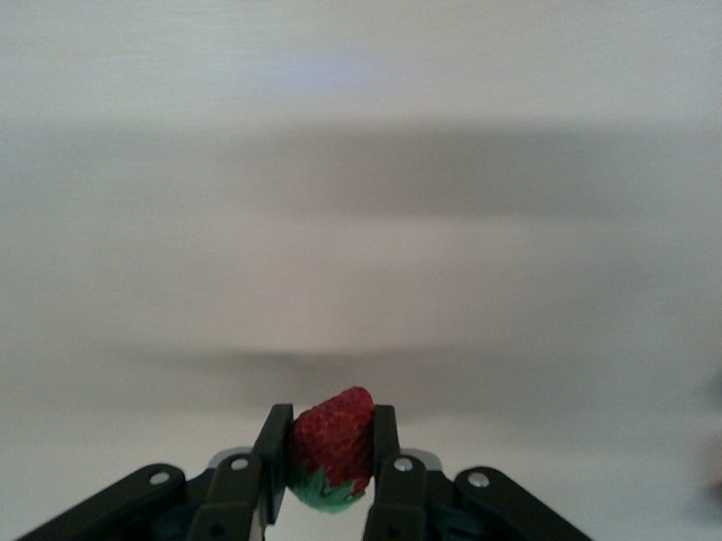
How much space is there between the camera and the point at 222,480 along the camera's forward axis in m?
0.111

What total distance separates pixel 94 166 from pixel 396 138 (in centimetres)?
10.8

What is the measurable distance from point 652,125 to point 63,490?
300 mm

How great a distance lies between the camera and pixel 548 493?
0.215m

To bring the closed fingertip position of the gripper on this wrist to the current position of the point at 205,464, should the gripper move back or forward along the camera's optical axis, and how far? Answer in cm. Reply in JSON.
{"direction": "forward", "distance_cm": 4.2}

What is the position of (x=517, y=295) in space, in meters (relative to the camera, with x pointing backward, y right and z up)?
(-0.175, 0.062, -0.009)

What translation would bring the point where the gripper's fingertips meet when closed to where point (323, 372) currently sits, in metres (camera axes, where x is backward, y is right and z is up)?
(-0.023, -0.007, 0.017)

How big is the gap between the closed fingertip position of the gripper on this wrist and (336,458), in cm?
3.5

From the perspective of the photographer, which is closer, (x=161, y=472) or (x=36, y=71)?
(x=161, y=472)

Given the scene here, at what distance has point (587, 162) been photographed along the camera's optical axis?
155 millimetres

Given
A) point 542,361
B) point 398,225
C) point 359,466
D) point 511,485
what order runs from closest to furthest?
point 511,485 < point 359,466 < point 398,225 < point 542,361

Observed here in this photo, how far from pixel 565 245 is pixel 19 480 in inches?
10.64

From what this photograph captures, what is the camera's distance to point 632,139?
153 mm

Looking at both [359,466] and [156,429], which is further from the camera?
[156,429]

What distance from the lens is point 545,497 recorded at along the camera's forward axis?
0.216 m

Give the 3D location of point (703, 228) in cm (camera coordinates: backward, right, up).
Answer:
(-16.5, 13.0, 1.7)

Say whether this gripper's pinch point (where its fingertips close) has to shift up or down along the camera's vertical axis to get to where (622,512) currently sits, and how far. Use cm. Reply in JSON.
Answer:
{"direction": "down", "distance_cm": 6.3}

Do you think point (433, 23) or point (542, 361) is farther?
point (542, 361)

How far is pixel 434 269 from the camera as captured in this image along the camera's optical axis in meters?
0.170

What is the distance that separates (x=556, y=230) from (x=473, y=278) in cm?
3.6

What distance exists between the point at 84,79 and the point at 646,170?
19.8cm

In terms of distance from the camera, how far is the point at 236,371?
186mm

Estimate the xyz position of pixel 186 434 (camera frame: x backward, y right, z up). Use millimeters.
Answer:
(-199, -81, -75)

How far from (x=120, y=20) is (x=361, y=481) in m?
0.163

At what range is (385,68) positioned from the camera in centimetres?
14.3

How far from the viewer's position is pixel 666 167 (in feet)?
0.513

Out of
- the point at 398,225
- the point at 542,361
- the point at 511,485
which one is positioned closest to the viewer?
the point at 511,485
